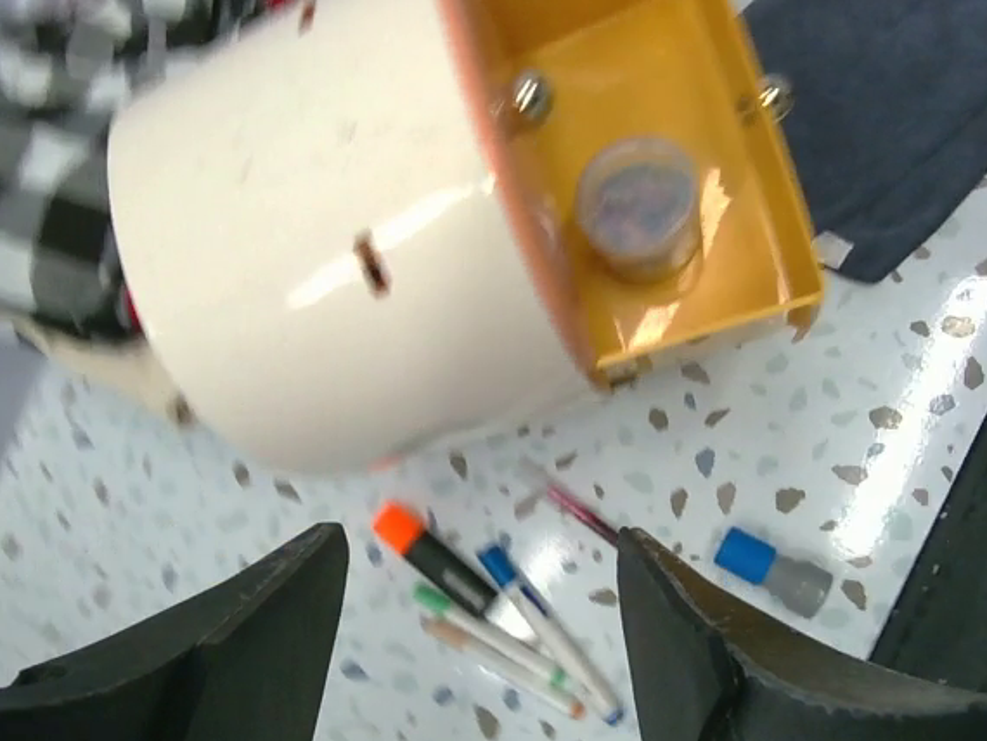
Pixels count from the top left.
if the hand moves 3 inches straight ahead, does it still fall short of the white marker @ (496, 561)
Yes.
